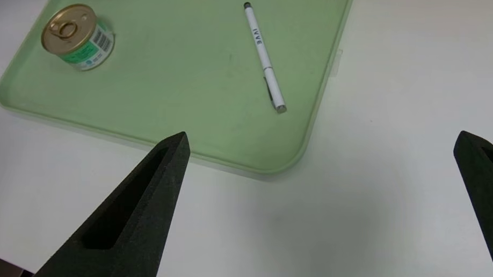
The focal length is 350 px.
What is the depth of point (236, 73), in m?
0.346
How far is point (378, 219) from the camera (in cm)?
27.2
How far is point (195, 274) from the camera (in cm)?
29.0
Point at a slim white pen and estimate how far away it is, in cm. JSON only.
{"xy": [269, 77], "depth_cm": 32.6}
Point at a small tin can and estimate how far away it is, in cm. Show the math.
Pixel: (76, 35)
Edge pixels: (51, 17), (108, 55)
Span in the image = sqrt((108 - 51)^2 + (55 - 17)^2) = 69 px
Real span ≈ 7.3 cm
Distance from the camera = focal length * real span / span in the image = 350 * 7.3 / 69 = 37.0 cm
